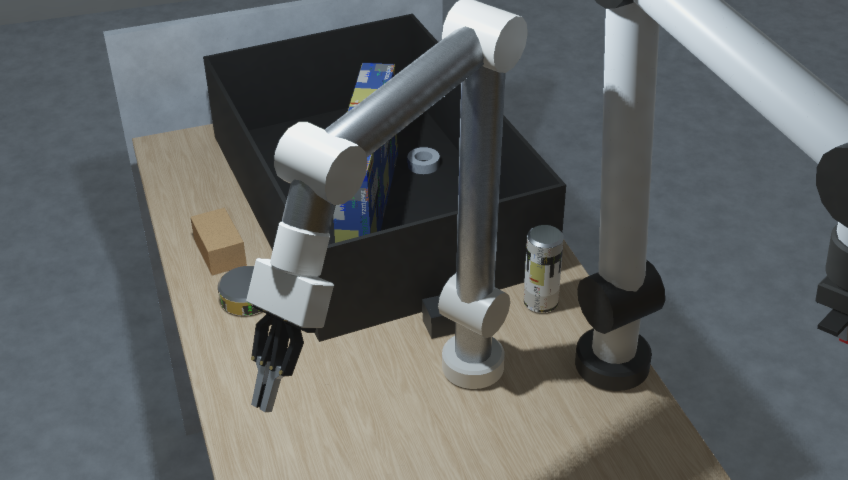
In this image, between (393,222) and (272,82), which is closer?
(393,222)

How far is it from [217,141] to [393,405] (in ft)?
2.44

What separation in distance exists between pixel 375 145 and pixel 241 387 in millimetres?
540

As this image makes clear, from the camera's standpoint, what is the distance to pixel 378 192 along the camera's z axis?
1845 millimetres

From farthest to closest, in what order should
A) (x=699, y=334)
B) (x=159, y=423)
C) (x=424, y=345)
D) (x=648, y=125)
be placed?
(x=699, y=334), (x=159, y=423), (x=424, y=345), (x=648, y=125)

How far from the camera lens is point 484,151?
1393 mm

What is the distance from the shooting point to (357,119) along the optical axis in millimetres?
1223

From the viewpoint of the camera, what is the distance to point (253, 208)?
1.93 m

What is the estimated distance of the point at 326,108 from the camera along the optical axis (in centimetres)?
218.4

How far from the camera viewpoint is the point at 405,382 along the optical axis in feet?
5.35

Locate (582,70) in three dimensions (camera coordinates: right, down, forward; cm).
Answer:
(56.6, -60.6, 410.9)

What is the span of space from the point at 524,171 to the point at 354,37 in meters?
0.49

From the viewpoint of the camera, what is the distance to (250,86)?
82.34 inches

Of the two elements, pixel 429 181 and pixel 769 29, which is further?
pixel 769 29

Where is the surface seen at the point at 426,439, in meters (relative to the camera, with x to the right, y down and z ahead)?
(0.003, 0.268, 1.545)

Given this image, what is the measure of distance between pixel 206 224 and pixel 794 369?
171.7 cm

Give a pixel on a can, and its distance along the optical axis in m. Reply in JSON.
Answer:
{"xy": [543, 268], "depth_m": 1.682}

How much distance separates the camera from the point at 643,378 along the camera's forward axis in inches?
63.58
